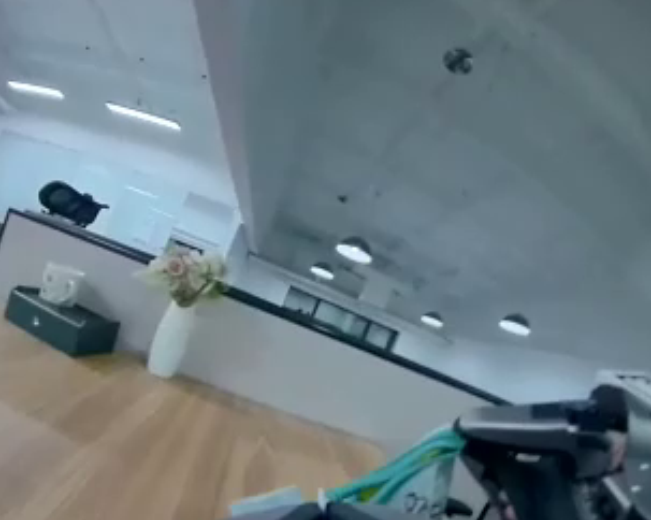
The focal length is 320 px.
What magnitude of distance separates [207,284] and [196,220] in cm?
454.5

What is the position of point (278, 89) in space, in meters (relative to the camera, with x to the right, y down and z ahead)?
(-0.353, -1.341, 2.501)

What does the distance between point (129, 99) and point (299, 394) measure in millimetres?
4926

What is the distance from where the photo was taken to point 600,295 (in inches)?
165.18

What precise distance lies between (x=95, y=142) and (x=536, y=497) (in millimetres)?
6250

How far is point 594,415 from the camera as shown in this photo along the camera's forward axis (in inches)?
6.72

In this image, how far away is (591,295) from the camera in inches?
169.24

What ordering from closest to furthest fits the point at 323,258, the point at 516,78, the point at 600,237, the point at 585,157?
the point at 516,78, the point at 585,157, the point at 600,237, the point at 323,258

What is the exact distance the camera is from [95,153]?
4620 mm

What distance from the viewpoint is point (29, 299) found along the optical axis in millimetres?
559

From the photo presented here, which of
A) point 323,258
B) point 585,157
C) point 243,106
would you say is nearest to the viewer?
point 243,106

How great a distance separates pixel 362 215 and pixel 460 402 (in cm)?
470.6

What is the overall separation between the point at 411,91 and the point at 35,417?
352.8 cm

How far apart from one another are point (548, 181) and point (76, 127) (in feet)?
21.946

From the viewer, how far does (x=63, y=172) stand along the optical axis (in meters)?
4.458

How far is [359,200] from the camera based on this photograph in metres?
5.099

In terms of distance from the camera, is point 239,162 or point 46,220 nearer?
point 46,220

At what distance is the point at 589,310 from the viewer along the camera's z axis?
456.3 centimetres

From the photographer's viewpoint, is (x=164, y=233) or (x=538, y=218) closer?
(x=538, y=218)

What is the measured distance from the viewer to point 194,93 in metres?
3.814

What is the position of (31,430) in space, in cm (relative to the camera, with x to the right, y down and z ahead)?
(-35.1, 17.8, 26.3)

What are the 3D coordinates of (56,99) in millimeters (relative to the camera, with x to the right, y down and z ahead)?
(-4071, -2763, 4196)

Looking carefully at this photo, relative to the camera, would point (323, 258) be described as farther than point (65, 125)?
Yes
